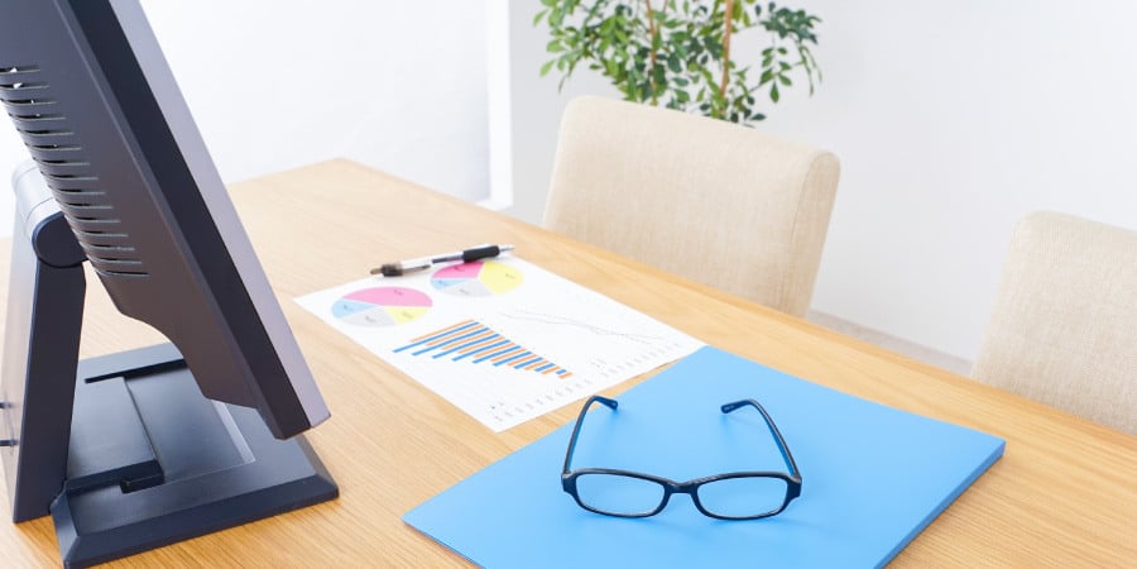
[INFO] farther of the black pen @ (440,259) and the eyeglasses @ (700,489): black pen
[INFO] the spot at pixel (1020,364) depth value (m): 1.35
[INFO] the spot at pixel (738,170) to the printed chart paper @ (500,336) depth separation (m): 0.24
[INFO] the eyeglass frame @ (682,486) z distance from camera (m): 1.09
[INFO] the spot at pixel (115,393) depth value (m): 1.23
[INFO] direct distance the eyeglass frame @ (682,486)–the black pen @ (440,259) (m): 0.48
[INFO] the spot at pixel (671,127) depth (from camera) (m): 1.68
